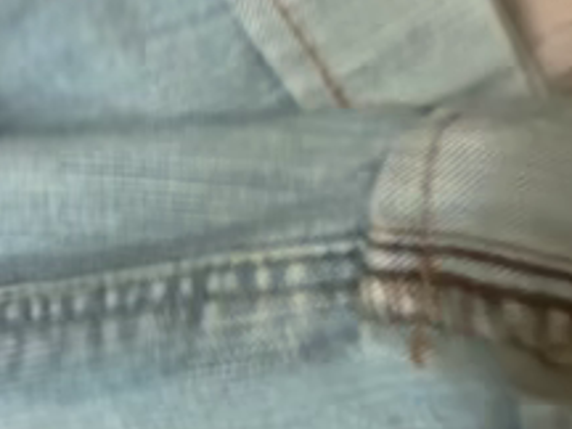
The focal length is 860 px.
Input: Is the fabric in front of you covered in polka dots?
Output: No, the fabric is plain faded denim without polka dots.
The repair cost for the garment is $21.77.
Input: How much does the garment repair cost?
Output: $21.77
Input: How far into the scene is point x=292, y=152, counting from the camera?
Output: 14.3 cm
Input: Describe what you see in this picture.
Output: It is a blurry close-up of light blue denim with folded edges, a puckered seam and brownish stitching.
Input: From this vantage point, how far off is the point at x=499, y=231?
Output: 11.1 cm
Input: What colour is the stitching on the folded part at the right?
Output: The stitching there is reddish-brown.
